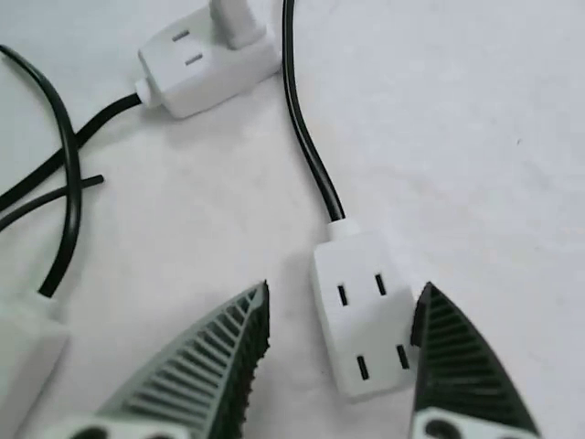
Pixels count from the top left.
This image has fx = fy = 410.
### delta depth the surface at [454, 19] vs the surface at [565, 422]? In centimeters, please. Reply in plain English.
Roughly 3.3 centimeters.

### Report the depth value at the surface at [512, 193]. In centimeters, please. Reply in plain English.
Depth: 14.9 centimeters.

### I want to know how far the surface at [522, 90] is from the camera. In centimeters, please. Reply in plain English.
It's 15.6 centimeters away.

### Camera distance of the surface at [212, 281]? In centimeters, please. Reply in plain English.
I'd say 15.3 centimeters.

### How far away from the viewer does the surface at [56, 393] sit? In centimeters, please. Reply in plain English.
Looks like 15.0 centimeters.

